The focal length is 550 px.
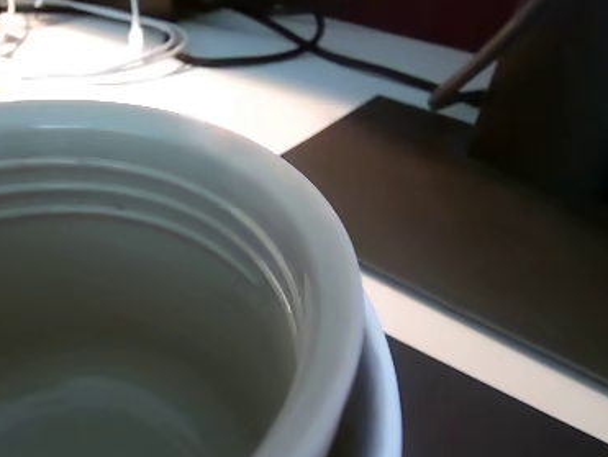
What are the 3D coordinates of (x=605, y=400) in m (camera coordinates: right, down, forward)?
(0.098, 0.056, 0.195)

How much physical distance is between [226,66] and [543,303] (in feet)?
0.92

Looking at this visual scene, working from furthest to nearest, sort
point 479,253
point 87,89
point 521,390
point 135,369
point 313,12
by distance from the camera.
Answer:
point 313,12
point 87,89
point 479,253
point 521,390
point 135,369

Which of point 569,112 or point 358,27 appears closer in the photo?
point 569,112

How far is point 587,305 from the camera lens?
230 millimetres

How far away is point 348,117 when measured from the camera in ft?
1.14

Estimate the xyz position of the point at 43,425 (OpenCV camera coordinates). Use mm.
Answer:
(-72, 54, 146)

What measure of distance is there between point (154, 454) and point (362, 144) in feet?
0.71

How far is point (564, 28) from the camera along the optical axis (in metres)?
0.27

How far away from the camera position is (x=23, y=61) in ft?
1.18

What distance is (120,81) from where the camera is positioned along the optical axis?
35.4 centimetres

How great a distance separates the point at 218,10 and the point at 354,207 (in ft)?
1.12

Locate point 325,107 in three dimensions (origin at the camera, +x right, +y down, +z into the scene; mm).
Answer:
(14, -81, 367)

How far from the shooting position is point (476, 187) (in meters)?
0.29

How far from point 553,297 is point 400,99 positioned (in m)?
0.20

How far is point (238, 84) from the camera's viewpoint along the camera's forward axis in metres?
0.38

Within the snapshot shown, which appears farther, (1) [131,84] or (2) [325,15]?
(2) [325,15]

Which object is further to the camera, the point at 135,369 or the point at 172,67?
the point at 172,67

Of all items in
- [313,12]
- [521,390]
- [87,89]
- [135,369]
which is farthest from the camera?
[313,12]

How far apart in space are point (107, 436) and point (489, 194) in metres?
0.22

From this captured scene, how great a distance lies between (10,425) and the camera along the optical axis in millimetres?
144

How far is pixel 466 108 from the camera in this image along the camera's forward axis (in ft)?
1.27

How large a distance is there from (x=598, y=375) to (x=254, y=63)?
31.0 centimetres
